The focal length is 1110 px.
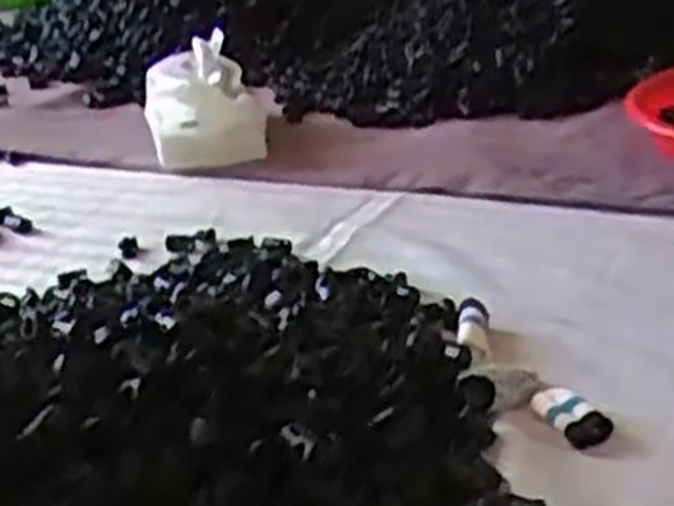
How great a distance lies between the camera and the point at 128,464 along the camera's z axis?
1.366 ft

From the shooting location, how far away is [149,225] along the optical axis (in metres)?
0.807

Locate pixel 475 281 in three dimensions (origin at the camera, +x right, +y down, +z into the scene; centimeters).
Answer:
(8.3, 1.7, 66.1)

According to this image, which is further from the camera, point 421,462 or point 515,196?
point 515,196

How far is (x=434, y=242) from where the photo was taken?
0.705 m

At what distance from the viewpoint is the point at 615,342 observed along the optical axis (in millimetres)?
568

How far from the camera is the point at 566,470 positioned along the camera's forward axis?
48.0 cm

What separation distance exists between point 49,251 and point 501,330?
34.1 centimetres

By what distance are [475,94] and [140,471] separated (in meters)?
0.550

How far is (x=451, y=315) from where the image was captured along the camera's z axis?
60.6cm

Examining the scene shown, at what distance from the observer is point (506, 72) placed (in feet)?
2.930

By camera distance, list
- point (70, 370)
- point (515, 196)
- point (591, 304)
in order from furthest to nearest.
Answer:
point (515, 196), point (591, 304), point (70, 370)

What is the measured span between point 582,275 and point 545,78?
0.960 ft

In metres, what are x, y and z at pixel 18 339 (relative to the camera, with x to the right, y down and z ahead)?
(-0.130, 0.036, 0.466)

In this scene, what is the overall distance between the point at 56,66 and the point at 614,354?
0.795 m

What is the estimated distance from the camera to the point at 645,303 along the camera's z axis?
59.5 centimetres

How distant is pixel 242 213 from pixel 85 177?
174mm

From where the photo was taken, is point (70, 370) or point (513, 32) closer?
point (70, 370)

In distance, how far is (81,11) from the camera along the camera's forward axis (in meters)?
1.233

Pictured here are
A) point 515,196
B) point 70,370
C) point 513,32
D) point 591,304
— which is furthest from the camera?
point 513,32

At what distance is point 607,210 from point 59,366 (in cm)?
37.8

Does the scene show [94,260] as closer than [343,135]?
Yes

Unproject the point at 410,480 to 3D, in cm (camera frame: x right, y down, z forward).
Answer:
(2.9, 9.0, 43.8)
